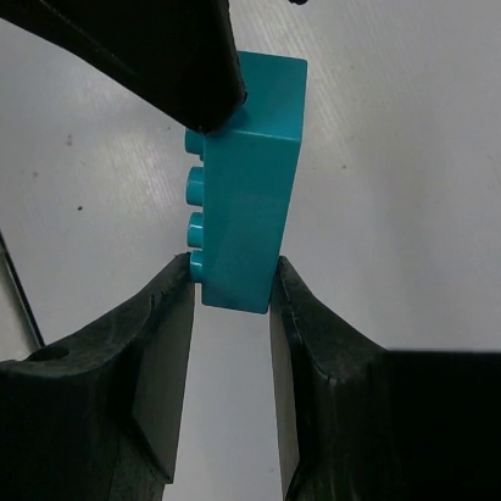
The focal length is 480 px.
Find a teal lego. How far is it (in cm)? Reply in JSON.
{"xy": [243, 184], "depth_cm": 10.4}
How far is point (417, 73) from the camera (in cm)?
37.0
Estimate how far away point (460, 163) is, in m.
0.366
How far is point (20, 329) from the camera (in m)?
0.391
